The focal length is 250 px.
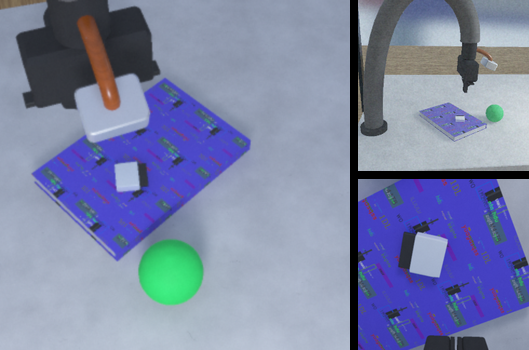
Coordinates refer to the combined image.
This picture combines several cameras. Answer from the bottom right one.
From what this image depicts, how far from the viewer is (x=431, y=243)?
203 millimetres

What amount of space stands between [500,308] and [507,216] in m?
0.086

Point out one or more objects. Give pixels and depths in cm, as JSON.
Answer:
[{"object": "book", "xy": [394, 300], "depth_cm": 23.7}, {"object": "plug", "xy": [422, 253], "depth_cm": 20.7}]

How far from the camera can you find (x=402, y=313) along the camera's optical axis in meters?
0.242

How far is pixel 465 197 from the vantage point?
0.649ft

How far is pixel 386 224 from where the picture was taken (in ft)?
0.684

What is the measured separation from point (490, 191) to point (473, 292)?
0.090 m

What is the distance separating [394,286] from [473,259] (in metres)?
0.076

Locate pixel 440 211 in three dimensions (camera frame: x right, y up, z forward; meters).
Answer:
(-0.003, 0.043, 0.203)

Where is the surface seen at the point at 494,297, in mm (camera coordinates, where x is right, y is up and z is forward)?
(47, -30, 232)

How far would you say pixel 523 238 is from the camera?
228mm

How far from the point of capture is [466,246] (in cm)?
21.3

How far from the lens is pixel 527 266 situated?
21.9 cm

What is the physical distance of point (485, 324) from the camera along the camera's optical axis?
26.6cm

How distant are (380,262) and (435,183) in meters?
0.083
